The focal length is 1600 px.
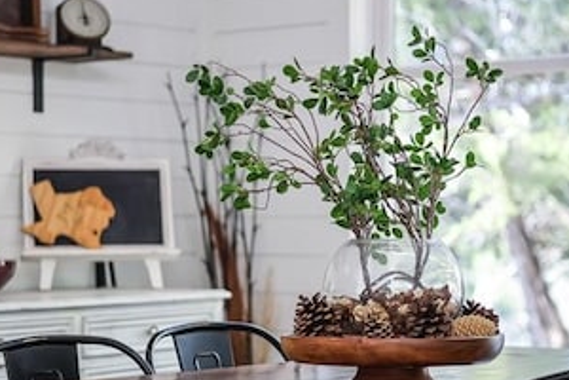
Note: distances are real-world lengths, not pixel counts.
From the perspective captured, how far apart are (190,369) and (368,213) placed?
832 millimetres

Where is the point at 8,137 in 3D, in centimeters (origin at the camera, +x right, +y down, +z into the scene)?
(-85, -16, 495)

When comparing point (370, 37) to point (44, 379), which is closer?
point (44, 379)

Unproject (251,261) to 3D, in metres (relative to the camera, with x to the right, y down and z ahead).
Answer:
(-0.11, 0.24, 5.39)

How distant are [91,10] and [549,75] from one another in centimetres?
144

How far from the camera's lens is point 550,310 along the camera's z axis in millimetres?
4938

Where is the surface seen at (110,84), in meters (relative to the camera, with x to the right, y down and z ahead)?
(-0.57, -0.34, 5.25)

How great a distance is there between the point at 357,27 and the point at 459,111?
0.43 m

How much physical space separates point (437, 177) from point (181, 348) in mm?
893

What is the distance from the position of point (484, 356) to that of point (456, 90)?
2.42 m

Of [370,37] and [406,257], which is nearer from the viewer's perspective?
[406,257]

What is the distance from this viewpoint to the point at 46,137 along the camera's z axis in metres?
5.06

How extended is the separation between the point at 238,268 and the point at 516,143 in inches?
42.4

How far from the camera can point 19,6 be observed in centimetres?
490

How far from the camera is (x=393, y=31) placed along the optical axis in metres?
5.27

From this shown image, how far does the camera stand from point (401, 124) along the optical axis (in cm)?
535

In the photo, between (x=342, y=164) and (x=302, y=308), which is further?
(x=342, y=164)

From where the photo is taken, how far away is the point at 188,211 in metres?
5.46

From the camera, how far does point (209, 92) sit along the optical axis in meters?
2.83

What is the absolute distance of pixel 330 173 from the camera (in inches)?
118

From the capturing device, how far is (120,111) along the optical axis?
5277mm
